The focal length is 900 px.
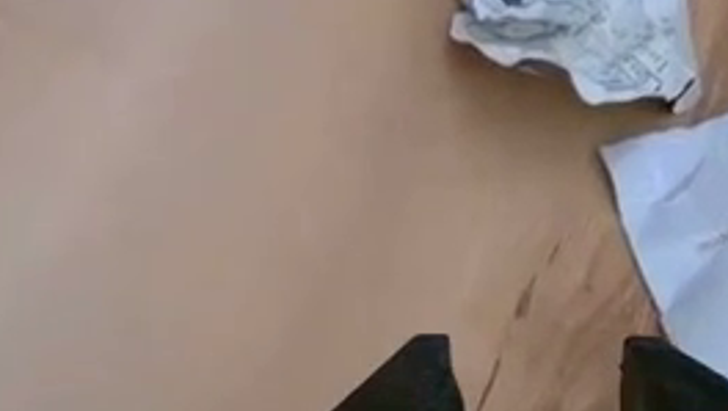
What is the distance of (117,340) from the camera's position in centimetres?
18.0

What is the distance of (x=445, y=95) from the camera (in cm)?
22.1

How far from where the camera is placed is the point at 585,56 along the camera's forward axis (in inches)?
8.57

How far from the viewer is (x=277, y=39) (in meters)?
0.211

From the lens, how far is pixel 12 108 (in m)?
0.188

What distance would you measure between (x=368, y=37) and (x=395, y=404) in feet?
0.487

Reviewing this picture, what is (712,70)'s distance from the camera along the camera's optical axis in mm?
253

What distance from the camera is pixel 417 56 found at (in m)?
0.222

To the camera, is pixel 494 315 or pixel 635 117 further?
pixel 635 117

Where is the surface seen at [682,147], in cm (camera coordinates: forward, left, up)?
(23.2, -8.6, 1.6)

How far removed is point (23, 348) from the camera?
174 millimetres

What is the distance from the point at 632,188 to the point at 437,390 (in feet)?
0.510

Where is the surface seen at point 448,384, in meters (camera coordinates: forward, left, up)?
(0.091, -0.009, -0.018)

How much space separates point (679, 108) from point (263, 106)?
114 millimetres

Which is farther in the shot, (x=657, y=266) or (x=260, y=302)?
(x=657, y=266)

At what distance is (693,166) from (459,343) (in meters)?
0.083

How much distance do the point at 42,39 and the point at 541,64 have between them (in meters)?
0.109

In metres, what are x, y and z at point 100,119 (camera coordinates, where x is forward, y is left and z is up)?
(0.193, 0.054, 0.018)

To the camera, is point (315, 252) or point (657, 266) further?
point (657, 266)

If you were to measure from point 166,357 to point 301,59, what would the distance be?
0.075 meters

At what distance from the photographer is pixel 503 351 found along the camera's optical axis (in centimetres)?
20.4
